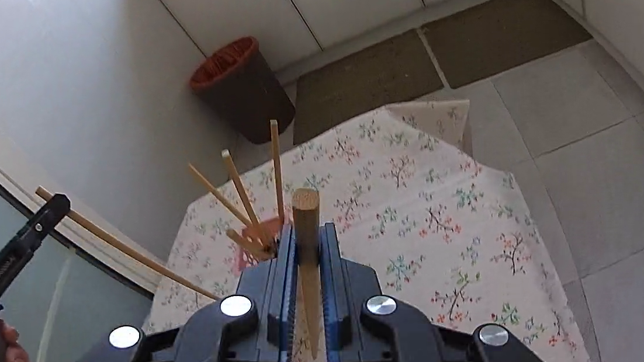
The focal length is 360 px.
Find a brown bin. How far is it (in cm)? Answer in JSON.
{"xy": [235, 82], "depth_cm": 105.4}
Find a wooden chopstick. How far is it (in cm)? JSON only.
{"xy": [277, 169], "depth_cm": 42.1}
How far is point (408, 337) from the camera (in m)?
0.066
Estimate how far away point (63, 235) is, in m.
0.493
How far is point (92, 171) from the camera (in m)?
0.721
